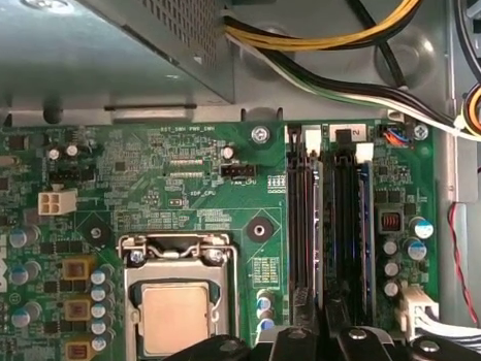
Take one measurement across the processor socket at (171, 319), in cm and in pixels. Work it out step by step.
Actual span ≈ 3.0 cm
Opposite edges: (141, 320), (208, 318)
Span in pixels = √((208 - 141)² + (320 - 318)²) = 67 px
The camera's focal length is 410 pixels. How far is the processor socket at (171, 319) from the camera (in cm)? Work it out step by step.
Depth = focal length × actual span / span in pixels = 410 × 3.0 / 67 = 18.4 cm
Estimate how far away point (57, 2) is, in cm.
5.8
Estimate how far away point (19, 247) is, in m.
0.178
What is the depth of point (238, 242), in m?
0.185
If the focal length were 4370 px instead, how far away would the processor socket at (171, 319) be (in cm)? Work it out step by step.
Depth = focal length × actual span / span in pixels = 4370 × 3.0 / 67 = 195.7 cm
